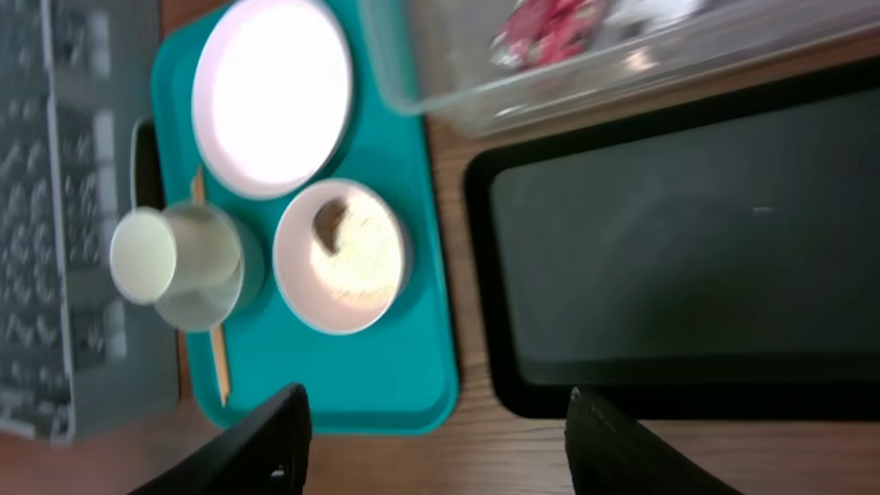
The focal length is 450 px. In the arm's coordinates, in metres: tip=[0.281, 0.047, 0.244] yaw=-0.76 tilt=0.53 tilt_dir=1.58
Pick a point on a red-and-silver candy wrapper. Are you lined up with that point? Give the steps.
Red-and-silver candy wrapper: at (552, 26)
Spot straight below the gripper: (567, 278)
Error right in the picture ≈ -0.010 m
Error up in the picture ≈ 0.172 m
Picture right, in the arm's axes = (cos(yaw), sin(yaw)) = (cos(-0.76), sin(-0.76)) = (0.725, -0.689)
Picture up, in the arm's axes = (-sin(yaw), cos(yaw)) = (0.689, 0.725)
Move = error right * picture right + error up * picture up = -0.010 * (0.725, -0.689) + 0.172 * (0.689, 0.725) = (0.111, 0.132) m
New position = tip + move = (0.281, 0.047) + (0.111, 0.132) = (0.392, 0.179) m
Distance to move = sqrt(0.111^2 + 0.132^2) = 0.172 m
Lined up (within 0.02 m)? 0.172 >= 0.02, so no
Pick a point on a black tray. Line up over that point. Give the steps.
Black tray: at (835, 393)
Spot straight below the gripper: (567, 278)
Error right in the picture ≈ 0.156 m
Error up in the picture ≈ -0.059 m
Picture right, in the arm's axes = (cos(yaw), sin(yaw)) = (cos(-0.76), sin(-0.76)) = (0.725, -0.689)
Picture up, in the arm's axes = (-sin(yaw), cos(yaw)) = (0.689, 0.725)
Move = error right * picture right + error up * picture up = 0.156 * (0.725, -0.689) + (-0.059) * (0.689, 0.725) = (0.072, -0.150) m
New position = tip + move = (0.281, 0.047) + (0.072, -0.150) = (0.353, -0.103) m
Distance to move = sqrt(0.072^2 + (-0.150)^2) = 0.166 m
Already lined up (within 0.02 m)? 0.166 >= 0.02, so no
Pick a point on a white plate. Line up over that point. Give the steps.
White plate: at (272, 73)
Spot straight below the gripper: (567, 278)
Error right in the picture ≈ -0.267 m
Error up in the picture ≈ 0.178 m
Picture right, in the arm's axes = (cos(yaw), sin(yaw)) = (cos(-0.76), sin(-0.76)) = (0.725, -0.689)
Picture up, in the arm's axes = (-sin(yaw), cos(yaw)) = (0.689, 0.725)
Move = error right * picture right + error up * picture up = -0.267 * (0.725, -0.689) + 0.178 * (0.689, 0.725) = (-0.071, 0.313) m
New position = tip + move = (0.281, 0.047) + (-0.071, 0.313) = (0.210, 0.360) m
Distance to move = sqrt((-0.071)^2 + 0.313^2) = 0.321 m
Already lined up (within 0.02 m)? 0.321 >= 0.02, so no
